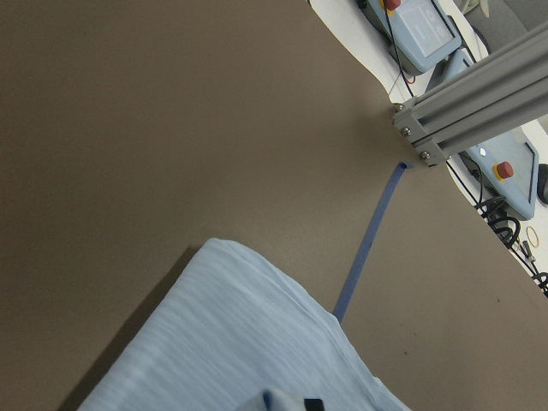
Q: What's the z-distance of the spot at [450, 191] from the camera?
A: It's 0.431 m away.
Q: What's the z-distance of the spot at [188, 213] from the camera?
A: It's 0.239 m away.
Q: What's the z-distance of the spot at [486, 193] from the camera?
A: It's 0.706 m away.
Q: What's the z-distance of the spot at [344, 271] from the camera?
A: It's 0.301 m away.
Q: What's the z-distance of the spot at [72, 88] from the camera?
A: It's 0.220 m away.
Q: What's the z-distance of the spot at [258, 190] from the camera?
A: It's 0.276 m away.
